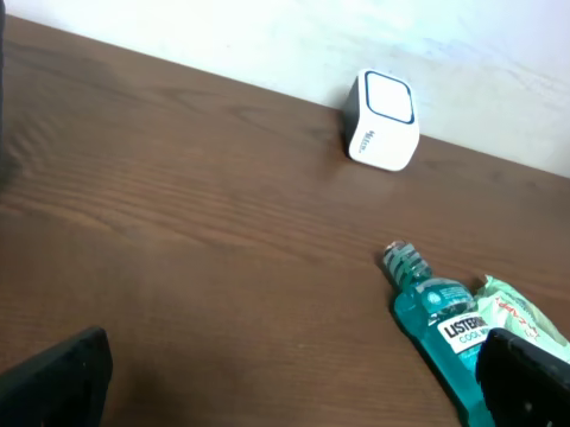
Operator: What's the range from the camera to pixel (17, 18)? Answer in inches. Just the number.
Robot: 19.8
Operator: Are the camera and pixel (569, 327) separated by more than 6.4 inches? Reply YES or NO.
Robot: YES
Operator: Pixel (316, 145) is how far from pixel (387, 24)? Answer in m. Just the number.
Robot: 0.212
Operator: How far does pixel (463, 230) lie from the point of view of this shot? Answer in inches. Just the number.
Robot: 18.9
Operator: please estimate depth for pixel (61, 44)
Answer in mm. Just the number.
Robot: 491
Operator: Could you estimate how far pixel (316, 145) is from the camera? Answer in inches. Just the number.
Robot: 20.3
